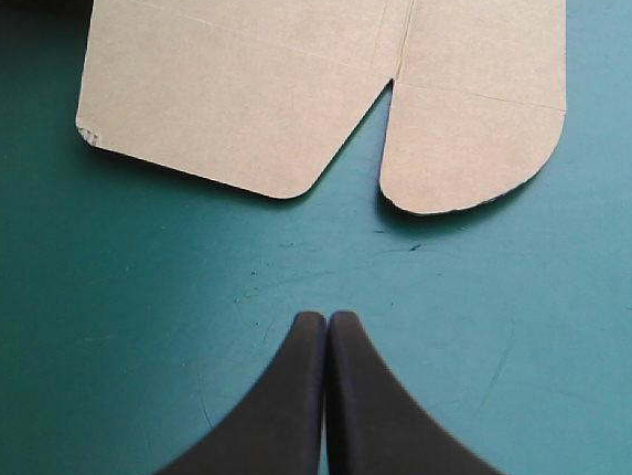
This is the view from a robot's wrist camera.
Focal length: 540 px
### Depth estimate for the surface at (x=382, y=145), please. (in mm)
298mm.

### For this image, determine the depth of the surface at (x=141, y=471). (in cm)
22.4cm.

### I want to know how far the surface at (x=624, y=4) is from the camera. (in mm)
354mm.

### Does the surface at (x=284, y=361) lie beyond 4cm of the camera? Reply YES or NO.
YES.

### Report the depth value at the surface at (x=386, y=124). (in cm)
30.4cm.

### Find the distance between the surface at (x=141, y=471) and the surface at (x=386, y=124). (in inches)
8.1in.

